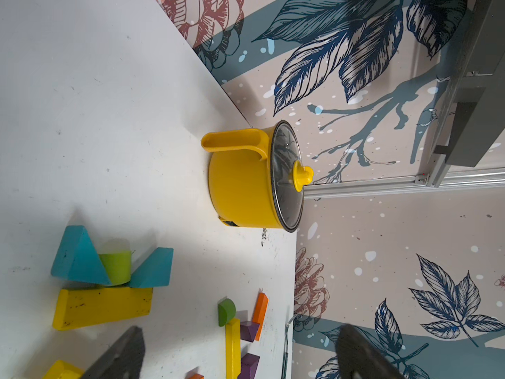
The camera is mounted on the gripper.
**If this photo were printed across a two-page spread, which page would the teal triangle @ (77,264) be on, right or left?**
Left

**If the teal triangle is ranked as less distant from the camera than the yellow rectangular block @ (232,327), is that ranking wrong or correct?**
Correct

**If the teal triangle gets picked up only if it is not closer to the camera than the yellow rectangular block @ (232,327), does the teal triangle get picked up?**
No

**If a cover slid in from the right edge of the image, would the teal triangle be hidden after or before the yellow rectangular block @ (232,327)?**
After

